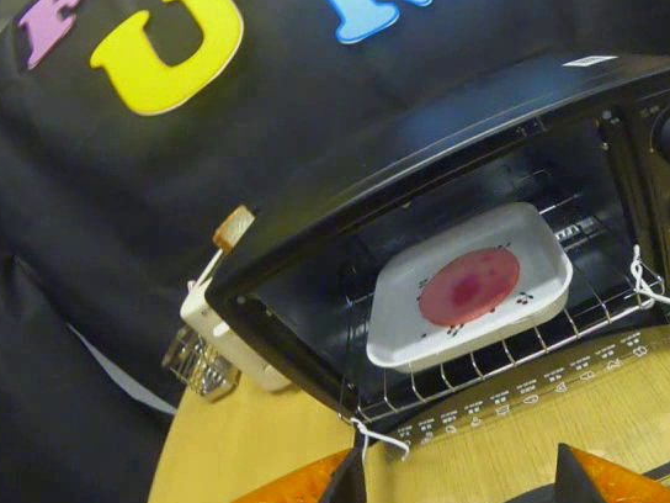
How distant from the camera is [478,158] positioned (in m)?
0.181

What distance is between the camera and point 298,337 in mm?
254

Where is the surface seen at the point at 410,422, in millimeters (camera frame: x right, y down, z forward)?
(52, 151, 278)

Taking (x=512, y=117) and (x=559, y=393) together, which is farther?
(x=559, y=393)

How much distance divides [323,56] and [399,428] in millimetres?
604

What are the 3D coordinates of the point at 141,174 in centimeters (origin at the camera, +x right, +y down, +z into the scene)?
(-38.9, -17.3, 68.4)

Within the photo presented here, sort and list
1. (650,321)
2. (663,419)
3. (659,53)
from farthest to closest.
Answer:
1. (659,53)
2. (650,321)
3. (663,419)

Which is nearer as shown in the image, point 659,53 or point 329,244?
point 329,244

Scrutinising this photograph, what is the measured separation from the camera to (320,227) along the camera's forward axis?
207 mm

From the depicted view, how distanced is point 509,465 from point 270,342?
177mm

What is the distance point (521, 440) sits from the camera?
0.207m

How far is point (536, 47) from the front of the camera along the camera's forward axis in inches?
20.51

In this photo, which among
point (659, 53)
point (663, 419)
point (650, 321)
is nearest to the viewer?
point (663, 419)

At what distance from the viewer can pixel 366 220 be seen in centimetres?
20.3

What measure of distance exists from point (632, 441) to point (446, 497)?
0.419 feet

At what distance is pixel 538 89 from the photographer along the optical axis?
208 millimetres

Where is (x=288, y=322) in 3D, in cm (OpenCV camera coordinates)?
(-3.1, 5.0, 25.2)

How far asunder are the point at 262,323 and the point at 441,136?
6.47 inches

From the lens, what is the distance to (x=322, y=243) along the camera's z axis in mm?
211

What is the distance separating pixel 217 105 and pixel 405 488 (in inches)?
26.35

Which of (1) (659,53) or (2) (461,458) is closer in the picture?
(2) (461,458)

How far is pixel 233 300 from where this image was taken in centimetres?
23.1

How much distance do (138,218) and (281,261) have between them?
63.6cm
